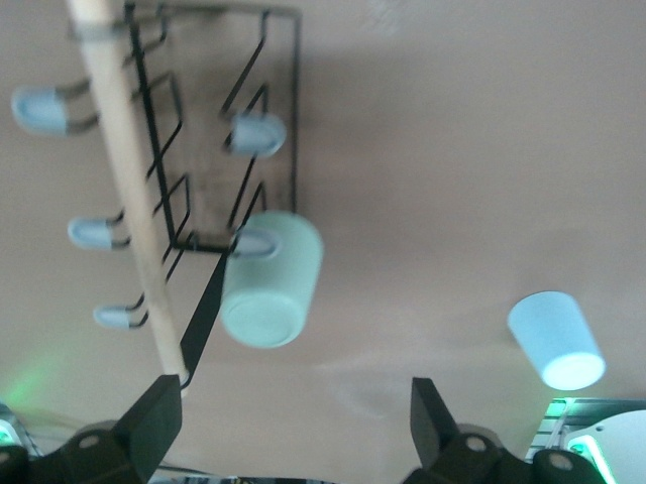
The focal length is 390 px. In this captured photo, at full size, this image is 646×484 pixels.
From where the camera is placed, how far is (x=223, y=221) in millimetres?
404

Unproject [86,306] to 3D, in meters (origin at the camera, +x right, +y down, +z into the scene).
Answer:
(-0.297, 0.078, 0.482)

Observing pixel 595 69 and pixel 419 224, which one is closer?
pixel 595 69

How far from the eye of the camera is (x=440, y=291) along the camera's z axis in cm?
43.9

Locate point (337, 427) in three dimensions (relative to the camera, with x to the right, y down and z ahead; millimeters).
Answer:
(19, 283, 598)

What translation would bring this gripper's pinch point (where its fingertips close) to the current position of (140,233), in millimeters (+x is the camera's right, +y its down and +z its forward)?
(-84, -65, 36)

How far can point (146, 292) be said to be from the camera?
0.221 metres

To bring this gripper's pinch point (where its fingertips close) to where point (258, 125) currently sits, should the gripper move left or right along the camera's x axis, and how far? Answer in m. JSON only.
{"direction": "left", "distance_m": 0.023}

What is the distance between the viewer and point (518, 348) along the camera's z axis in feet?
1.584

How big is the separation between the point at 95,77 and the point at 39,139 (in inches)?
10.47

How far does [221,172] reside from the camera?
373mm

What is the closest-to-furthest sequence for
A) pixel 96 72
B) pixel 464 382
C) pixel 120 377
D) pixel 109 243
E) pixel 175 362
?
pixel 96 72 → pixel 109 243 → pixel 175 362 → pixel 464 382 → pixel 120 377

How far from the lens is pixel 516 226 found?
1.269 ft

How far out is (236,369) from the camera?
53.3 cm

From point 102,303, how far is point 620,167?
573mm

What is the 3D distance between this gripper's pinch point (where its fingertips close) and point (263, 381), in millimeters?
411

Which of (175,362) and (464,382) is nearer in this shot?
(175,362)

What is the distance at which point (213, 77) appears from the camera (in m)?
0.324

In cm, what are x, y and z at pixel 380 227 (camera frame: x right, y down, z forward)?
(5.5, -1.6, 39.6)

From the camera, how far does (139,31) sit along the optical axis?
0.305 metres

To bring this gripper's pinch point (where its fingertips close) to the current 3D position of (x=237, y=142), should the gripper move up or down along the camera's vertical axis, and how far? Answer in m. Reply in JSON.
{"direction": "up", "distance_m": 0.111}

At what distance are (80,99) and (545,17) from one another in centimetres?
38.3

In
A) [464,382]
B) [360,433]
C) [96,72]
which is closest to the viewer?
[96,72]

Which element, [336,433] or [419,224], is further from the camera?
[336,433]

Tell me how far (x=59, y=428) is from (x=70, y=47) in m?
0.622

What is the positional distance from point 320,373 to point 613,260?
368 mm

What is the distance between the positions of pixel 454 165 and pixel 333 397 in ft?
1.218
